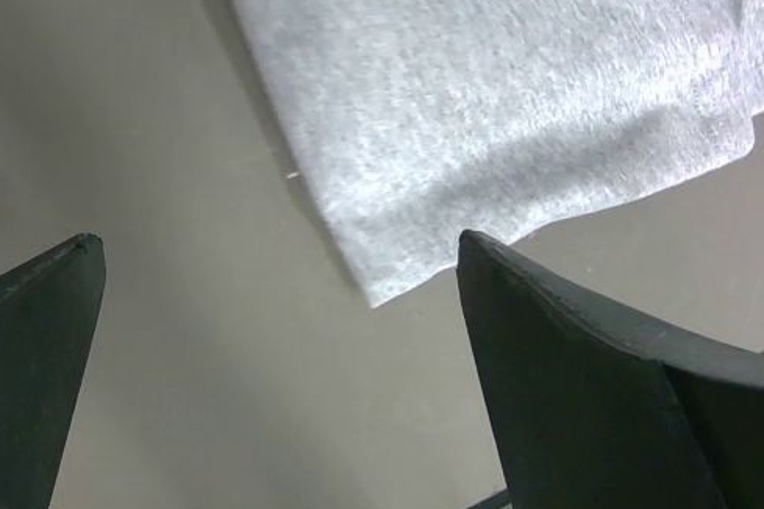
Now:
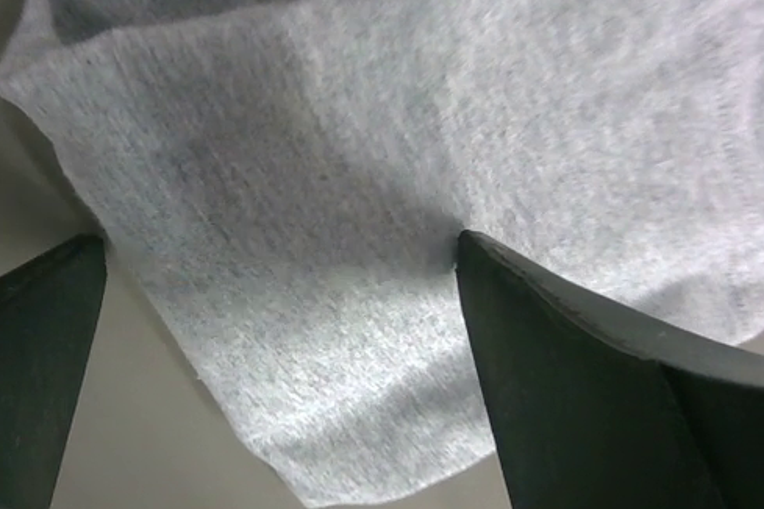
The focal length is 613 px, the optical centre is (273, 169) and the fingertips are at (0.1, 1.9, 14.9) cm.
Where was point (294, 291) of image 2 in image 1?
[358, 54]
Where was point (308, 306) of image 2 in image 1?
[367, 67]
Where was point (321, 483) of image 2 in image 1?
[381, 251]
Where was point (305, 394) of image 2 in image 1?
[368, 161]
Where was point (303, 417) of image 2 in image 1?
[368, 193]
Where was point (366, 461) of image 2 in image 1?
[416, 235]
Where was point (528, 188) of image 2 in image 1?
[519, 1]
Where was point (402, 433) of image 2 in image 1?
[442, 215]
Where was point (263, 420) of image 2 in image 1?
[338, 185]
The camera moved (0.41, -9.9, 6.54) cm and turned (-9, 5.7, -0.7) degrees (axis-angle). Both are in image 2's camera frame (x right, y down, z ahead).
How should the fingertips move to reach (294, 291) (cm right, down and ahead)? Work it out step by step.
In image 1: (358, 54)
Lens distortion: small
With the camera's turn undone = (358, 54) rotated by (9, -5.7, 0.7) degrees = (301, -47)
Shift in y = -47 - 291 = -338 px
Pixels from centre = -47 - 169 = -216 px
Depth = (focal length × move down - pixels from centre × move ahead) / shift = (613 × (-9.9) - (-216) × 6.54) / (-338) = (-6068.7 - (-1412.64)) / (-338) = -4656.06 / (-338) = 13.8 cm
Right of the camera = (x - centre x) × depth / focal length = (294 - 273) × 13.8 / 613 = 0.5 cm
Down from the camera = (y - centre y) × depth / focal length = (291 - 169) × 13.8 / 613 = 2.7 cm
From the fingertips = (right, down, depth) - fingertips = (0.5, 2.7, 13.8) - (0.1, 1.9, 14.9) = (0.4, 0.8, -1.1) cm
Is that point where the fingertips would close? yes
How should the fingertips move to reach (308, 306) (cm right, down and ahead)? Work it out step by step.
In image 1: (367, 67)
Lens distortion: small
With the camera's turn undone = (367, 67) rotated by (9, -5.7, 0.7) degrees = (310, -33)
Shift in y = -33 - 306 = -339 px
Pixels from centre = -33 - 169 = -202 px
Depth = (focal length × move down - pixels from centre × move ahead) / shift = (613 × (-9.9) - (-202) × 6.54) / (-339) = (-6068.7 - (-1321.08)) / (-339) = -4747.62 / (-339) = 14.0 cm
Right of the camera = (x - centre x) × depth / focal length = (308 - 273) × 14.0 / 613 = 0.8 cm
Down from the camera = (y - centre y) × depth / focal length = (306 - 169) × 14.0 / 613 = 3.1 cm
From the fingertips = (right, down, depth) - fingertips = (0.8, 3.1, 14.0) - (0.1, 1.9, 14.9) = (0.7, 1.2, -0.9) cm
Is that point where the fingertips would close? yes
